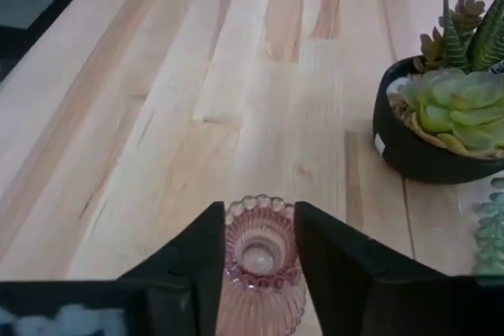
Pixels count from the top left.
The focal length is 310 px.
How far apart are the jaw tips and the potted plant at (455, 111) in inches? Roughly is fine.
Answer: 6in.
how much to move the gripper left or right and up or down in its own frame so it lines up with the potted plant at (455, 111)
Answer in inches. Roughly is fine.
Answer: 5in to the right, then 1in up.
